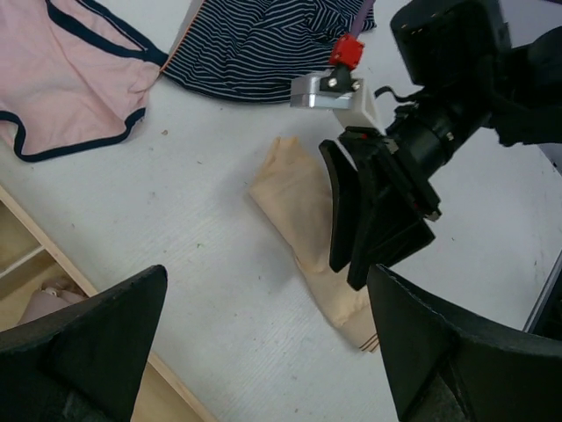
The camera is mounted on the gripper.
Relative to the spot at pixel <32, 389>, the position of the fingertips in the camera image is higher.
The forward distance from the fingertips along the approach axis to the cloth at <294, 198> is 184 millimetres.
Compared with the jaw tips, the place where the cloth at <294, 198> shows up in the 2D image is higher.
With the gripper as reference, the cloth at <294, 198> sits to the right.
